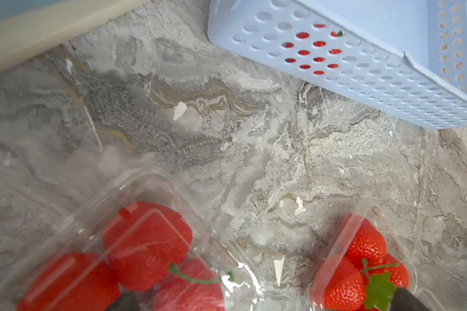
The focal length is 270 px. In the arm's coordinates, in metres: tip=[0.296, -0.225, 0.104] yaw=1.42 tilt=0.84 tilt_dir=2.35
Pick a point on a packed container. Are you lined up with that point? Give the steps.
Packed container: at (138, 238)
Spot straight below the gripper: (203, 266)
Gap right in the image ≈ -0.033 m
Gap up in the image ≈ 0.016 m
Image right, in the arm's axes = (cos(yaw), sin(yaw)) = (cos(1.42), sin(1.42)) = (0.150, 0.989)
Image up, in the arm's axes = (-sin(yaw), cos(yaw)) = (-0.989, 0.150)
Move = gap right × image right + gap up × image up = -0.033 × (0.150, 0.989) + 0.016 × (-0.989, 0.150) = (-0.021, -0.030) m
Target = tip + move = (0.296, -0.225) + (-0.021, -0.030) = (0.275, -0.255) m
Distance to move = √((-0.021)² + (-0.030)²) = 0.037 m
Lined up (within 0.02 m)? 0.037 ≥ 0.02, so no
